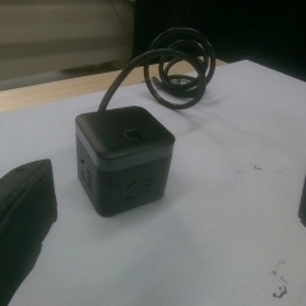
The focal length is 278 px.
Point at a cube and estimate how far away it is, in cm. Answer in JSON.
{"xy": [125, 158], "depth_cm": 18.0}
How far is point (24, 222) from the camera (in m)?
0.069
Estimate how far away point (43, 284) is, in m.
0.161
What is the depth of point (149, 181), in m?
0.207
